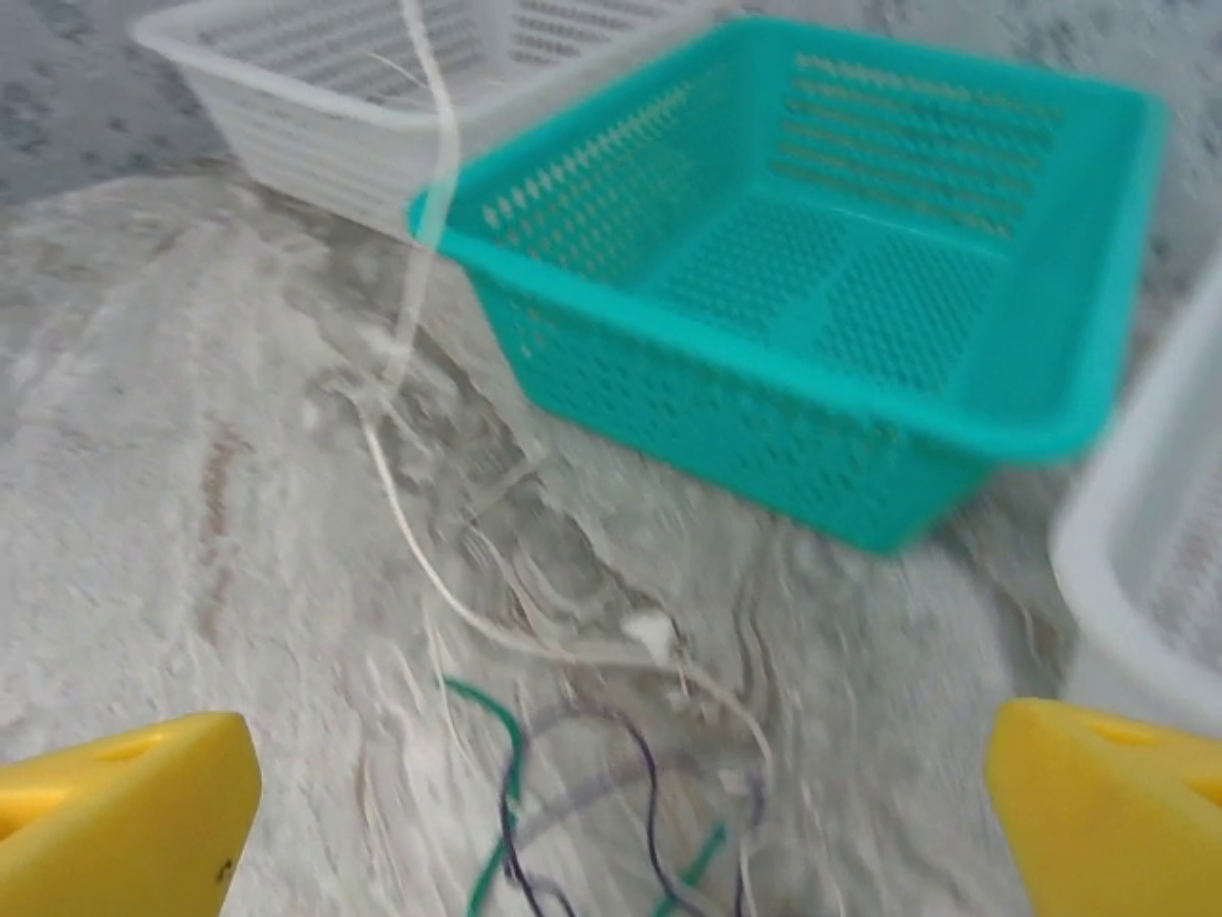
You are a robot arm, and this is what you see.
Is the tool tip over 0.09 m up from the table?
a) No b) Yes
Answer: b
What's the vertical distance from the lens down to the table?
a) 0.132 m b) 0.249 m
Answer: b
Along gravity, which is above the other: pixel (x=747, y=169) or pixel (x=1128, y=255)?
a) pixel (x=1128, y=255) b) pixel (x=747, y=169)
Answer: a
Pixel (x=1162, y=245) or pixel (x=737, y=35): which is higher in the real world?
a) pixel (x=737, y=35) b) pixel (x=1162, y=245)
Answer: a
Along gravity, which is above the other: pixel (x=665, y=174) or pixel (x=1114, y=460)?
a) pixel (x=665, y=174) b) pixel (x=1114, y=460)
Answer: b
